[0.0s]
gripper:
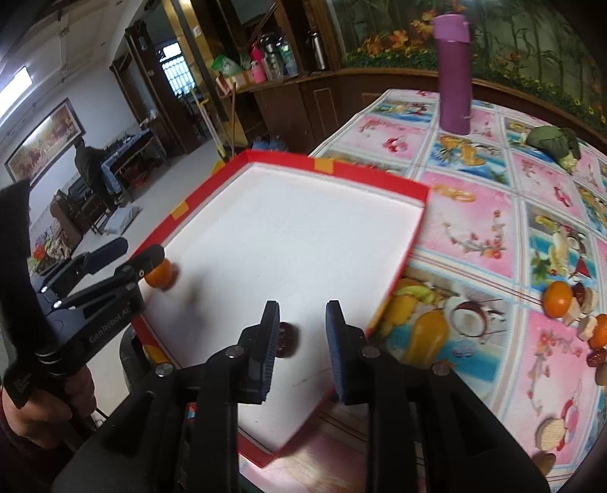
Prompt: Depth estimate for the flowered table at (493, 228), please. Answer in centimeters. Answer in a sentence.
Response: Along the camera's viewing axis, the flowered table at (493, 228) is 17.1 cm out.

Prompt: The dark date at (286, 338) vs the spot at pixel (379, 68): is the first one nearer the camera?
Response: Yep.

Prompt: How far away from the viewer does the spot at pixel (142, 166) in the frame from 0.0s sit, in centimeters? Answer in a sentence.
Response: In camera coordinates, the spot at pixel (142, 166) in the frame from 0.0s has a depth of 307.2 cm.

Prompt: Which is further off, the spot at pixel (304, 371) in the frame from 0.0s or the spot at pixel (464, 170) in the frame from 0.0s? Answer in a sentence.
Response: Out of the spot at pixel (304, 371) in the frame from 0.0s and the spot at pixel (464, 170) in the frame from 0.0s, the one further from the camera is the spot at pixel (464, 170) in the frame from 0.0s.

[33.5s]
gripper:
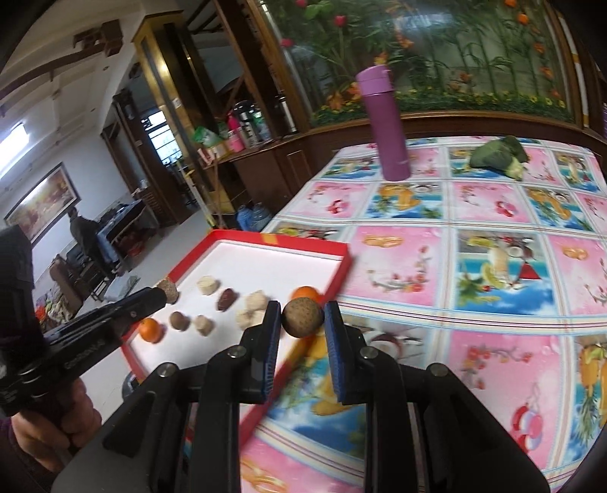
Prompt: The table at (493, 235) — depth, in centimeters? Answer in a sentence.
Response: By my estimate, the table at (493, 235) is 21.3 cm from the camera.

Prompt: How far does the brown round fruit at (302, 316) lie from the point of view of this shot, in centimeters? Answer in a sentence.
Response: The brown round fruit at (302, 316) appears at a camera distance of 11.1 cm.

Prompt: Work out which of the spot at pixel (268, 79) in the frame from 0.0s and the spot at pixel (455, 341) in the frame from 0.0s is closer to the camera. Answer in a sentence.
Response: Measured from the camera, the closer of the spot at pixel (268, 79) in the frame from 0.0s and the spot at pixel (455, 341) in the frame from 0.0s is the spot at pixel (455, 341) in the frame from 0.0s.

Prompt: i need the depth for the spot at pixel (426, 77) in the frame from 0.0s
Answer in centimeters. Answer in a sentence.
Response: The camera sees the spot at pixel (426, 77) in the frame from 0.0s at a depth of 77.4 cm.

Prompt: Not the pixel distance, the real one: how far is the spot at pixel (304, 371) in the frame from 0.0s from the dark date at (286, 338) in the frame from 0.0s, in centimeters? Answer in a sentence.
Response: In the real scene, the spot at pixel (304, 371) in the frame from 0.0s and the dark date at (286, 338) in the frame from 0.0s are separated by 2.7 cm, point to point.

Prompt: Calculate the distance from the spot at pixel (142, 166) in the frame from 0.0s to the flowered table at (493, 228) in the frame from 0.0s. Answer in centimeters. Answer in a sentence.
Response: The distance from the spot at pixel (142, 166) in the frame from 0.0s to the flowered table at (493, 228) in the frame from 0.0s is 429.6 cm.

